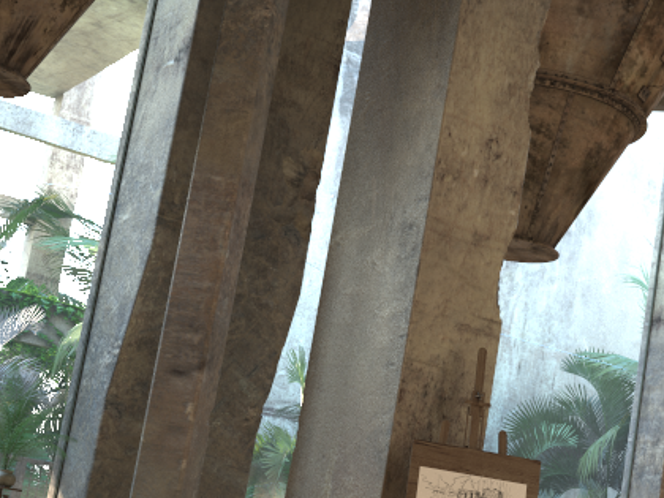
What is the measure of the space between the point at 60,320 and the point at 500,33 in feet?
133

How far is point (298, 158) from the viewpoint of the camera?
11.5 metres

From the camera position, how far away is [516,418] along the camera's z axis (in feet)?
189

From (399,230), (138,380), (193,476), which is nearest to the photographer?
(399,230)

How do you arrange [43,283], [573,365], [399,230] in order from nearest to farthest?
[399,230] < [43,283] < [573,365]

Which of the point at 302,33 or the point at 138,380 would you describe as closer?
the point at 138,380

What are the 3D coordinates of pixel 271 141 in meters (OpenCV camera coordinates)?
(-0.49, -0.87, 11.36)

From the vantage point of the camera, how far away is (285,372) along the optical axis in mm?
48591

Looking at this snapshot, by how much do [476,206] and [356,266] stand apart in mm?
848

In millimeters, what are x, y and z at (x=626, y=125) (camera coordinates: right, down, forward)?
(2474, -1028, 11649)

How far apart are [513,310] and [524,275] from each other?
163 centimetres

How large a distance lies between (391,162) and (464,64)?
0.73m

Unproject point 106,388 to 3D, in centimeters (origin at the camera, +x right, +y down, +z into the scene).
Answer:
(-175, 109, 1080)

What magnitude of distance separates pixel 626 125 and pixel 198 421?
16.4ft

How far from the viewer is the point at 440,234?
7.81 metres

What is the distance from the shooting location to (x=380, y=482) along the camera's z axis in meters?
7.49

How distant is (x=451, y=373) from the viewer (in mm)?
7751

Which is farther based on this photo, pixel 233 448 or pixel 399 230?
pixel 233 448

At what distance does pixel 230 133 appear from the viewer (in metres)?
8.90

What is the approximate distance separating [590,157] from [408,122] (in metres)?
3.69

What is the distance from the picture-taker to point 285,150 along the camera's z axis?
11.4 m

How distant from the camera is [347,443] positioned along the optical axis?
789 centimetres

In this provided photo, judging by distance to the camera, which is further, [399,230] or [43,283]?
[43,283]
